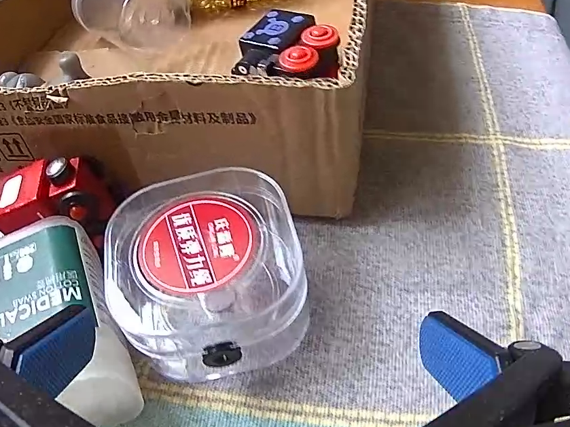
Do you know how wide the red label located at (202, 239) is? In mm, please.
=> 46 millimeters
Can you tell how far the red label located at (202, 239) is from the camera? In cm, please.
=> 18 centimeters
